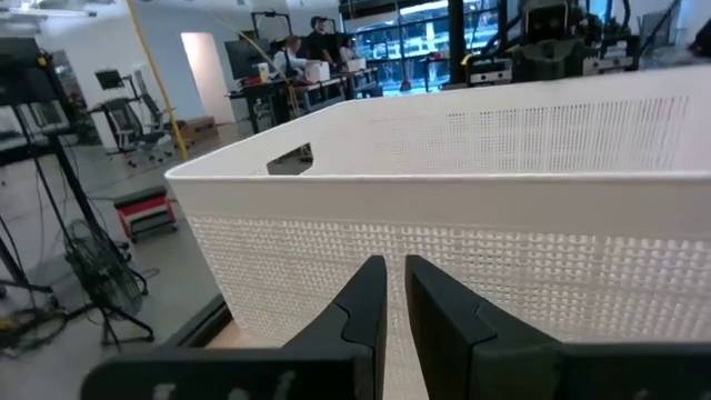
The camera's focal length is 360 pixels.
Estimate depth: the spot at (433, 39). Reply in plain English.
The spot at (433, 39) has a depth from the camera of 469.7 centimeters.

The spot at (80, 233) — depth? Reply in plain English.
From where the picture was taken, the spot at (80, 233) is about 164.5 centimeters away.

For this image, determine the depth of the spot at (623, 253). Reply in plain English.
The spot at (623, 253) sits 13.4 centimeters from the camera.

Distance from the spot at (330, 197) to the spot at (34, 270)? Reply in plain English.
The distance of the spot at (34, 270) from the spot at (330, 197) is about 290.0 centimeters.

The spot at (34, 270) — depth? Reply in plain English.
The spot at (34, 270) sits 222.2 centimeters from the camera.

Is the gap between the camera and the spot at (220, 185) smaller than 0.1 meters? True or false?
false

